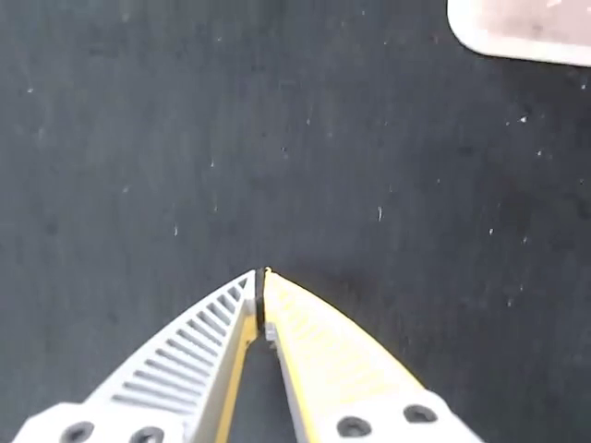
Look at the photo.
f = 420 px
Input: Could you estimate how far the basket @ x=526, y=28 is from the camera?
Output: about 16.3 cm
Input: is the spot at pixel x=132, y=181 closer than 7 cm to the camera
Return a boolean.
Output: false
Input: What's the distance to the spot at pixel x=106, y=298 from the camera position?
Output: about 13.5 cm
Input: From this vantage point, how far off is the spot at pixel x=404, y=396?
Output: about 7.8 cm
